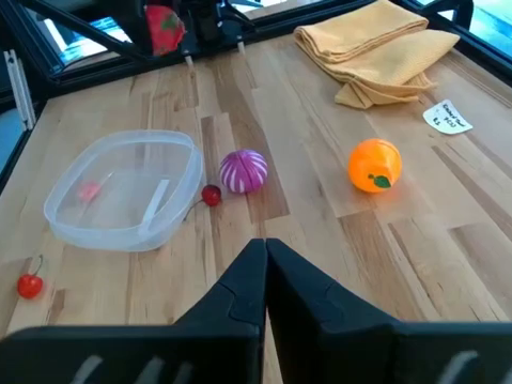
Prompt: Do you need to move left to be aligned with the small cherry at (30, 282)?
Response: yes

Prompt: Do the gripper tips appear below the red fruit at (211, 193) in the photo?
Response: yes

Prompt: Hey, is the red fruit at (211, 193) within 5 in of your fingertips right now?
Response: no

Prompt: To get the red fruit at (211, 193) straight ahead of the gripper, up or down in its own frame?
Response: down

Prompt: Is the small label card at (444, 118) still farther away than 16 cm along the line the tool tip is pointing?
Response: yes

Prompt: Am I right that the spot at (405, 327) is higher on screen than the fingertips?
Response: no

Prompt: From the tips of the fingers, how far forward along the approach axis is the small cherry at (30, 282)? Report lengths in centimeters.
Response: 21.3 cm

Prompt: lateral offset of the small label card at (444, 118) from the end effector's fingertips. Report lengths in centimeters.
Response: 25.1 cm right

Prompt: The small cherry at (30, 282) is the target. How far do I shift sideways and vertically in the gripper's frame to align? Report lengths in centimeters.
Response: 22.8 cm left, then 16.1 cm down

